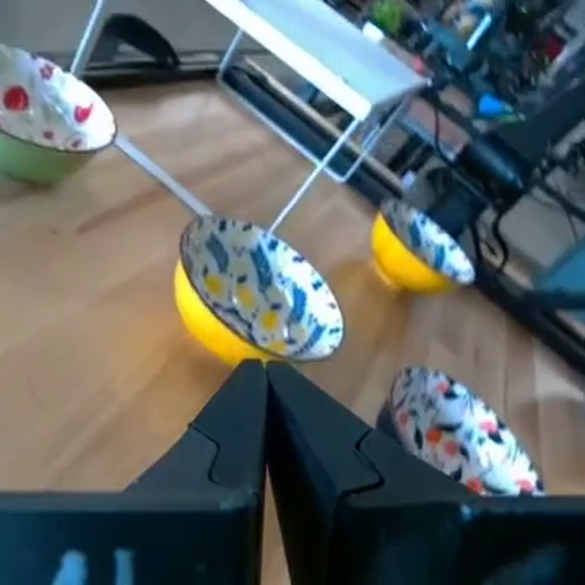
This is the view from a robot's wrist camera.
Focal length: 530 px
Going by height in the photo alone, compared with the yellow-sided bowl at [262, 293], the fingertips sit lower.
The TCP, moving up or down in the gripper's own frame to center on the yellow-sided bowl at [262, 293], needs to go 7 centimeters down.
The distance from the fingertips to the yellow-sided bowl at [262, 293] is 27 centimeters.
